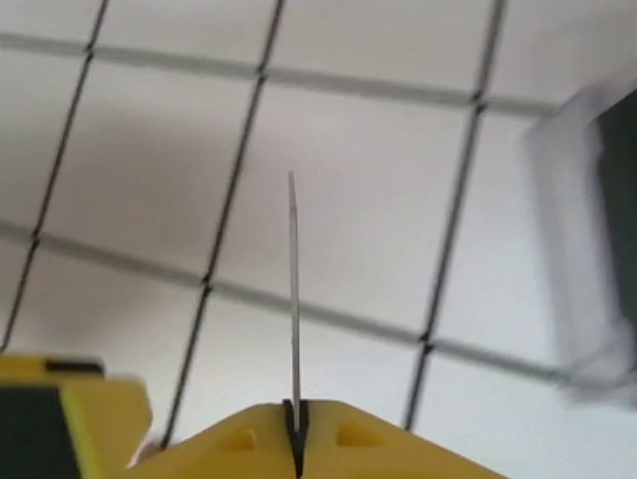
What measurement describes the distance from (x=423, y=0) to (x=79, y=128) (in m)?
0.18

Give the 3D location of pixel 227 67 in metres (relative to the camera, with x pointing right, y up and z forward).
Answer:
(-0.043, 0.082, 0.320)

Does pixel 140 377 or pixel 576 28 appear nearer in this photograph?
pixel 576 28

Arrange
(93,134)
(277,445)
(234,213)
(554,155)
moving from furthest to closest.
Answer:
(93,134)
(234,213)
(554,155)
(277,445)

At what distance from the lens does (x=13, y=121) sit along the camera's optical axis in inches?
13.96

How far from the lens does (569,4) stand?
27.7 cm

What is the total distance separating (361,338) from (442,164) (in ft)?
0.26

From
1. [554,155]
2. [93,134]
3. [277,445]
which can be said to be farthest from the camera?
[93,134]

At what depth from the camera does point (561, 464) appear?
0.26 meters

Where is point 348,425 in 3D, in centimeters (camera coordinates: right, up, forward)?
(0.4, -2.2, 8.4)

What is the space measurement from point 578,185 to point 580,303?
4.5 cm

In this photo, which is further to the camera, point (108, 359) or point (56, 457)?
point (108, 359)

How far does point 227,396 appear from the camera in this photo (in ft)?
0.98

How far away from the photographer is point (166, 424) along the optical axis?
30.6 cm

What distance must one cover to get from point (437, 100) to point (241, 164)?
0.301 ft

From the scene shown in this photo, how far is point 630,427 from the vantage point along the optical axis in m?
0.25

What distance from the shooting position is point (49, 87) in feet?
1.15

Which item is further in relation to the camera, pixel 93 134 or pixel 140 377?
pixel 93 134

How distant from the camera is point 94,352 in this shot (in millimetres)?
321

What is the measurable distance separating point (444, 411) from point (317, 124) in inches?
5.13

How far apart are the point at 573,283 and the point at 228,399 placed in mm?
148

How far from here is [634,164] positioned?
8.76 inches

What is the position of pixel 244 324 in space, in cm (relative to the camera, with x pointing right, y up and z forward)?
(-3.2, -3.7, 30.1)
